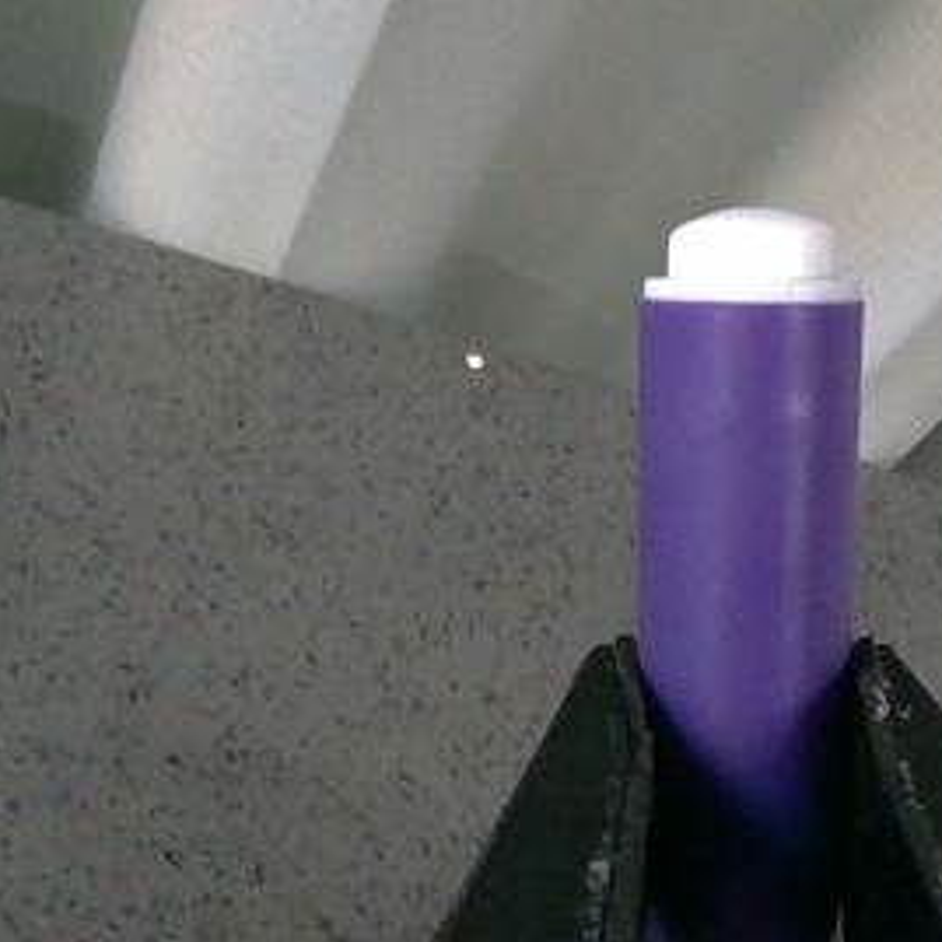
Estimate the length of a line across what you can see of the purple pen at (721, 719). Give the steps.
Physical size ≈ 1.2 cm
Endpoints: (657, 718), (839, 723)
Size in the image = √((839 − 657)² + (723 − 718)²) = 182 px
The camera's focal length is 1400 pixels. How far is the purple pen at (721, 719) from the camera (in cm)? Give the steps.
Distance from the camera = focal length × physical size / size in the image = 1400 × 1.2 / 182 = 9.2 cm
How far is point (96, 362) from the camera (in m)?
0.304
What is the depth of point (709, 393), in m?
0.088
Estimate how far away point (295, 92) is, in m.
0.298
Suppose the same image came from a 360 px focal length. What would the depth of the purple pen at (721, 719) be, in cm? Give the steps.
Distance from the camera = focal length × physical size / size in the image = 360 × 1.2 / 182 = 2.4 cm
